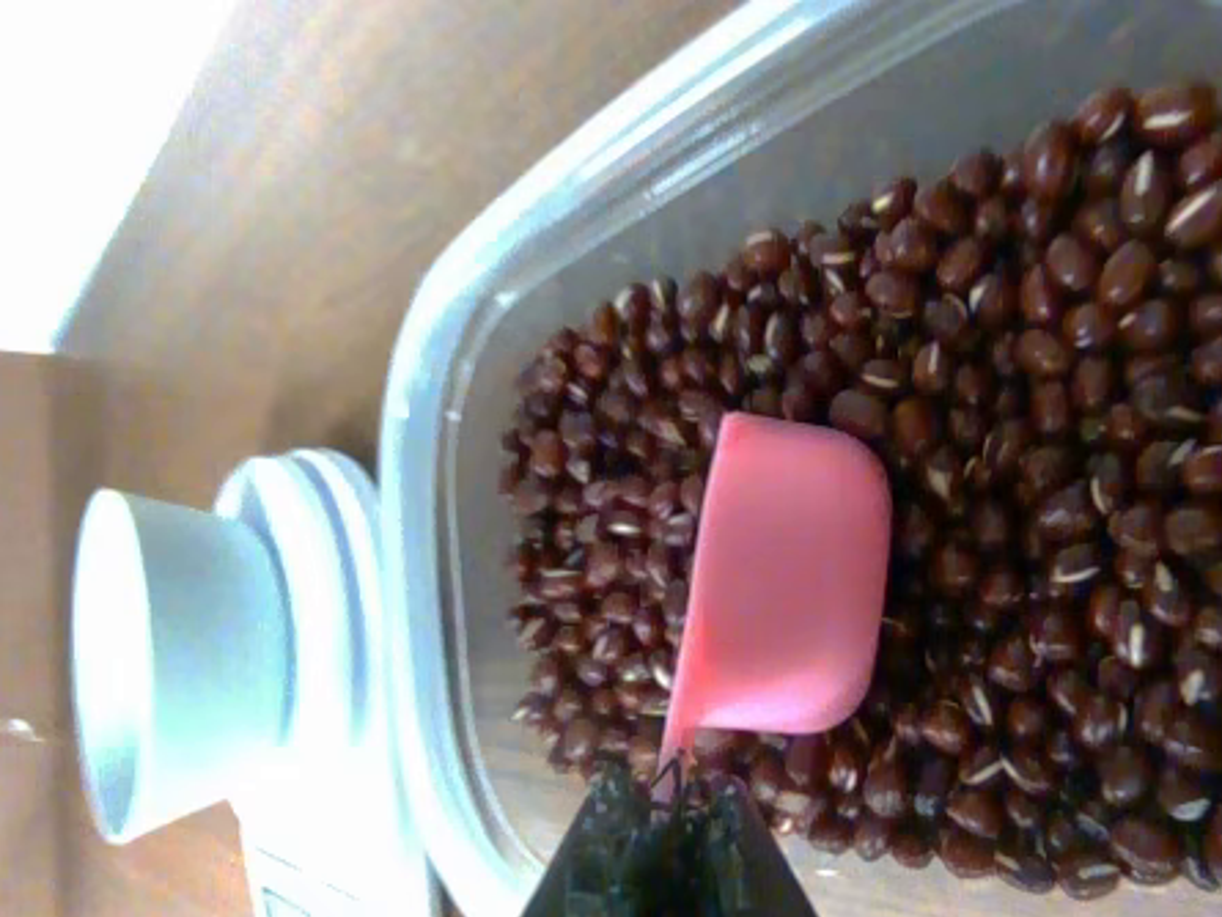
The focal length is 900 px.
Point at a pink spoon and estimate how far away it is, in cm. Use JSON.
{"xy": [778, 654], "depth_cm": 11.3}
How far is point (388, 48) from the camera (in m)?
0.349
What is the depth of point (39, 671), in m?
0.945
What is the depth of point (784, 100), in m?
0.104
